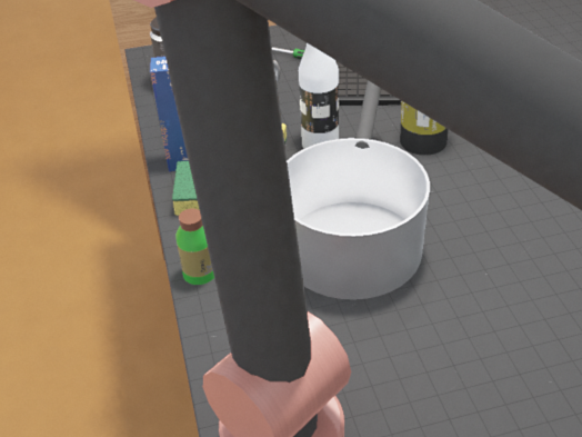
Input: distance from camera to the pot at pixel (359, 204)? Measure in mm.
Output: approximately 1184 mm
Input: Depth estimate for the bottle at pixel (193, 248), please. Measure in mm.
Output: approximately 1038 mm
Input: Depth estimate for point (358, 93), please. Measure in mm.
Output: approximately 1390 mm
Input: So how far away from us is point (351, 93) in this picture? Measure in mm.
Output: approximately 1385 mm
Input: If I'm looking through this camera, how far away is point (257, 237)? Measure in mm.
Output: approximately 663 mm
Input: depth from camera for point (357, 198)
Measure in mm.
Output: approximately 1181 mm
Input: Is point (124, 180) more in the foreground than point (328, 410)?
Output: no
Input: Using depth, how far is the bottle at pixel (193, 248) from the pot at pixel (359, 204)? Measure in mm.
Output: approximately 275 mm
